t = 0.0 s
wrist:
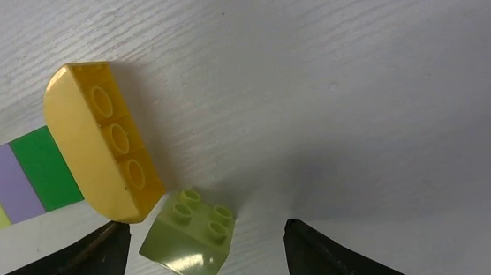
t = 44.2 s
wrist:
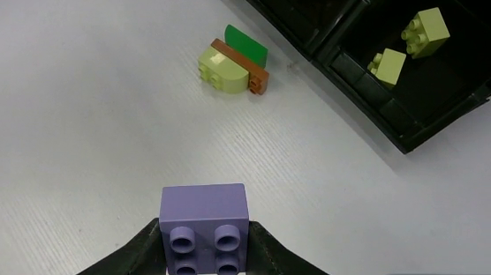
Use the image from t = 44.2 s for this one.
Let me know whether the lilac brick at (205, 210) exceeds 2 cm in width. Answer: yes
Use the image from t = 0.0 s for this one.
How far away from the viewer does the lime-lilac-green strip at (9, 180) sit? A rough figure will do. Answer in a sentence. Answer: The lime-lilac-green strip at (9, 180) has a depth from the camera of 14 cm.
